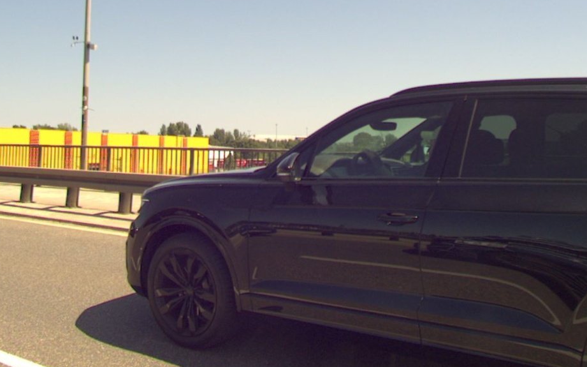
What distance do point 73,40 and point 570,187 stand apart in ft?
46.2

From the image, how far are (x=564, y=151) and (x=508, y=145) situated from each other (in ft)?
1.98

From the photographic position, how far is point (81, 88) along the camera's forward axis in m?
14.6

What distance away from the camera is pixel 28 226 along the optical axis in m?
9.48

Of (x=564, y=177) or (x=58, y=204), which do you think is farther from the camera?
(x=58, y=204)

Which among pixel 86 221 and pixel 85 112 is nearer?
pixel 86 221

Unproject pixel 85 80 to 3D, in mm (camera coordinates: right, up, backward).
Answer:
(-5030, 2416, -14865)

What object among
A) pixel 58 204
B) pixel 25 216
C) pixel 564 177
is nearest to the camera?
pixel 564 177

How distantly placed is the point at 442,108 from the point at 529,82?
1.46 ft

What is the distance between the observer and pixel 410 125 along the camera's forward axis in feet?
11.7

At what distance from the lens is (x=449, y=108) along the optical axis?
3.55m

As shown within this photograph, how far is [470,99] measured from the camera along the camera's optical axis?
3484mm

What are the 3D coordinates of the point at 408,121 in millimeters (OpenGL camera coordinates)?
(634, 341, -3600)

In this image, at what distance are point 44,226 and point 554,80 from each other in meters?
8.20

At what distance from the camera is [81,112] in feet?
48.7

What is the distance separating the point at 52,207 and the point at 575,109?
9.69 meters

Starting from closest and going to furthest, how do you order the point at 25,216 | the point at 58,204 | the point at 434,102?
the point at 434,102 < the point at 25,216 < the point at 58,204

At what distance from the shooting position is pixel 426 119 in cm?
353

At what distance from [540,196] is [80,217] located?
8.12 metres

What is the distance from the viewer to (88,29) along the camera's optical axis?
1486cm

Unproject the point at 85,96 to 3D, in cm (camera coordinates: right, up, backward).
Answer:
(-502, 203, -1486)

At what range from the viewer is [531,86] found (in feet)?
10.4

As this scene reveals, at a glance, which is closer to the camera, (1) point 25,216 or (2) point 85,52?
(1) point 25,216
